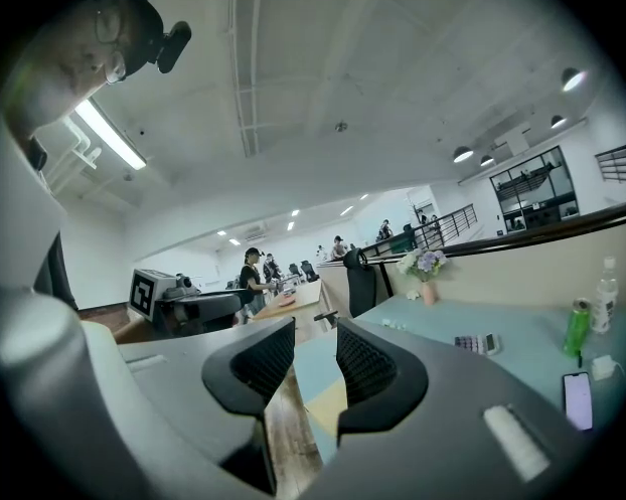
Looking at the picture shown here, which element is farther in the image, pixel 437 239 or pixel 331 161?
pixel 437 239

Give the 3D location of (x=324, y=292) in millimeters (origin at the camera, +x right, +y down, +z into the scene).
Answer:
(198, 730, 2547)

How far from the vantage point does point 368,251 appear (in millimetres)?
3095

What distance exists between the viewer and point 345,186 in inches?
114.67

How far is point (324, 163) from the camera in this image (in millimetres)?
2780

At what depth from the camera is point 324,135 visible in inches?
105.93

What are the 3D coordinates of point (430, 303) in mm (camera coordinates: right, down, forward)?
(623, 292, 661)

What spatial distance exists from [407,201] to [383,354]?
5.809 m

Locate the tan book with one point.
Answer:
[322, 407]

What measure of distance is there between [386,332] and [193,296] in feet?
0.850

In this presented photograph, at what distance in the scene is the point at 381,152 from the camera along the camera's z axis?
3.059 m

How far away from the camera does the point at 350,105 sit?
1.976 metres

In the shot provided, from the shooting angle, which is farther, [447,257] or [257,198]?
[257,198]

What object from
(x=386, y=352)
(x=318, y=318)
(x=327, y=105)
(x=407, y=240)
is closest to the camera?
(x=386, y=352)

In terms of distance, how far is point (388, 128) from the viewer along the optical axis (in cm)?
272.5

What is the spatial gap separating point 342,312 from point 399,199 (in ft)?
15.219

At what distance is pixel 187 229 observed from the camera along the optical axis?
2181 mm

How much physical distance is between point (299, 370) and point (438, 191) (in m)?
6.094
